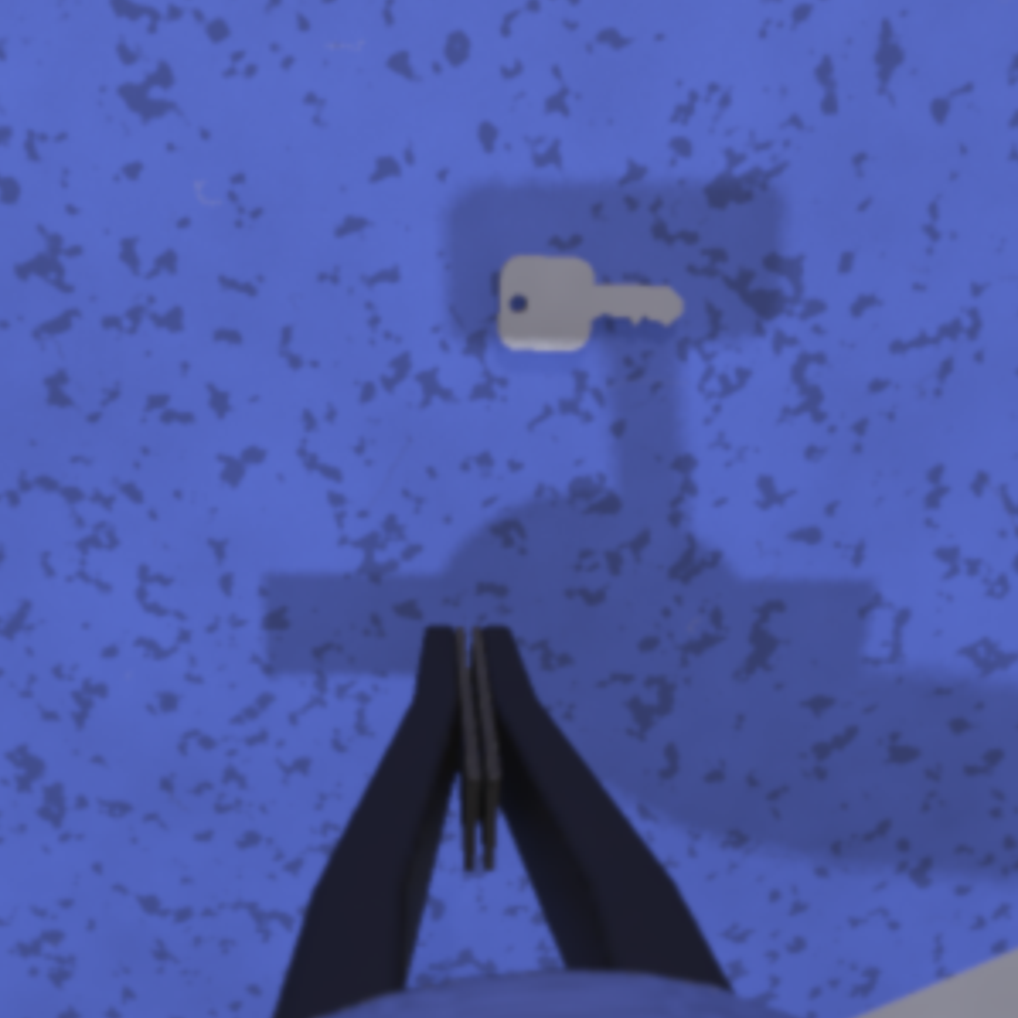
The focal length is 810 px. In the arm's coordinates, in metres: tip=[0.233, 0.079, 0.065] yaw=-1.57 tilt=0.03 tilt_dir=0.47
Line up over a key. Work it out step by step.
Key: pixel (570, 301)
Spot straight below the gripper: (456, 537)
Error right in the image ≈ 0.022 m
Error up in the image ≈ 0.055 m
Image right, in the arm's axes = (cos(yaw), sin(yaw)) = (cos(-1.57), sin(-1.57)) = (0.001, -1.000)
Image up, in the arm's axes = (-sin(yaw), cos(yaw)) = (1.000, 0.001)
Move = error right × image right + error up × image up = 0.022 × (0.001, -1.000) + 0.055 × (1.000, 0.001) = (0.055, -0.022) m
New position = tip + move = (0.233, 0.079) + (0.055, -0.022) = (0.288, 0.057) m
Length of the move = √(0.055² + (-0.022)²) = 0.059 m
Already lined up (within 0.02 m)? 0.059 ≥ 0.02, so no
